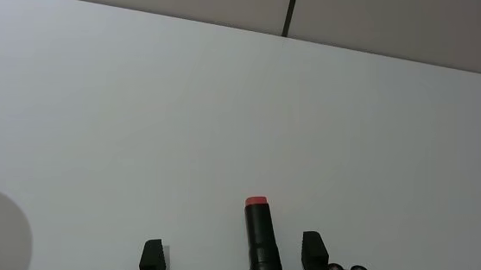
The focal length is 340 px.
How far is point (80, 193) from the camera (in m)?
0.215
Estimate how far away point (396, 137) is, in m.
0.245
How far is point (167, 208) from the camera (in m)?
0.211
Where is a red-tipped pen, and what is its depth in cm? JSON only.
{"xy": [258, 236], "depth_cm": 17.8}
